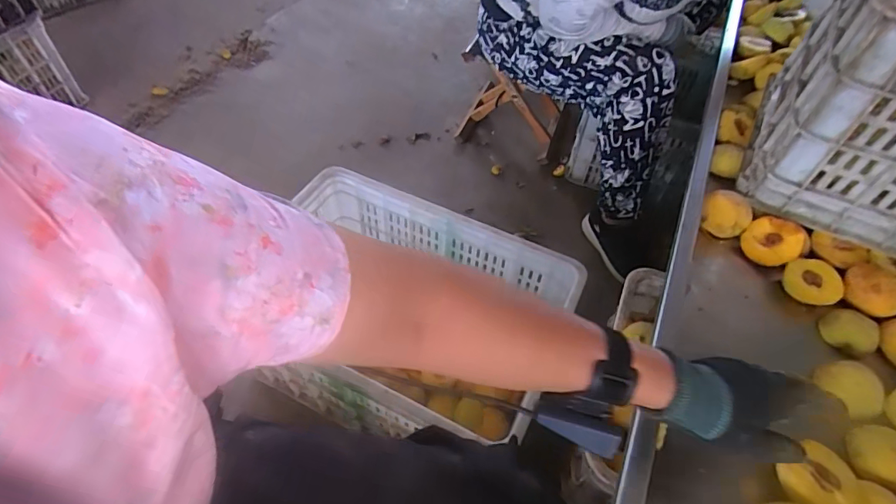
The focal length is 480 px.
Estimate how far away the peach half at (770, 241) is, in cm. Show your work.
Endpoints: (739, 241), (809, 241)
True size ≈ 9.4 cm
Apparent size = 809 − 739 = 70 px
Distance from the camera = focal length × true size ÷ apparent size = 480 × 9.4 ÷ 70 = 64.5 cm
